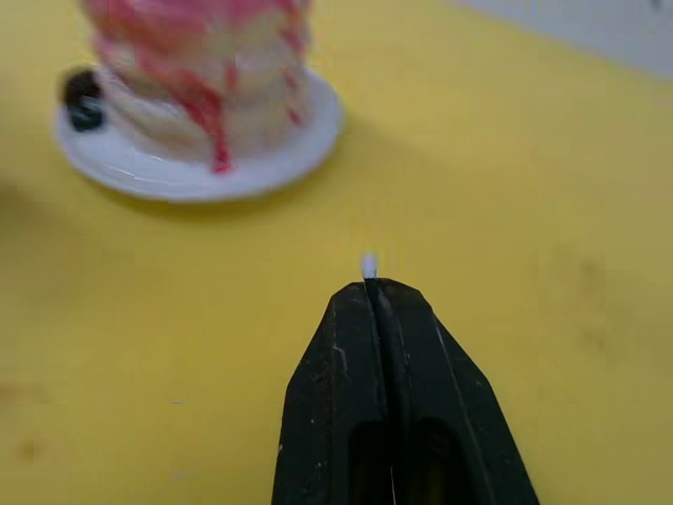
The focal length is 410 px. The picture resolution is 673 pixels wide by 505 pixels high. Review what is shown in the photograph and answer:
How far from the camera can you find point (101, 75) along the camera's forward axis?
0.15m

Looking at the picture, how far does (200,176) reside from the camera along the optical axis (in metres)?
0.15

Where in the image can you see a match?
[369, 265]

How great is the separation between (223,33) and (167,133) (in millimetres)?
42

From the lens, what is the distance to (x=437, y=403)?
0.198ft

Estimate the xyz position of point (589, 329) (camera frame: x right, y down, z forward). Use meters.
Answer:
(0.092, 0.029, 0.147)

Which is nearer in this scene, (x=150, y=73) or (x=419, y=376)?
(x=419, y=376)

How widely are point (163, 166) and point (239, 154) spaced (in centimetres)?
2.9

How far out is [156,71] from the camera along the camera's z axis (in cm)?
13.2

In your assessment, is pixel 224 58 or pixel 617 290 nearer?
pixel 224 58

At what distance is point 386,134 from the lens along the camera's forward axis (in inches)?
8.22

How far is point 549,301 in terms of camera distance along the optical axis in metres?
0.15

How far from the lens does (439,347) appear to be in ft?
0.23

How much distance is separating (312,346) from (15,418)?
9.2 cm

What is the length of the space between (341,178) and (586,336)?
11.4 cm

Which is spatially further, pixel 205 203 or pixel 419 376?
pixel 205 203

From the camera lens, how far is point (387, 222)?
0.17 meters

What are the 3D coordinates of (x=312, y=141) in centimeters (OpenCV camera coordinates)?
(-1.0, -4.5, 17.4)
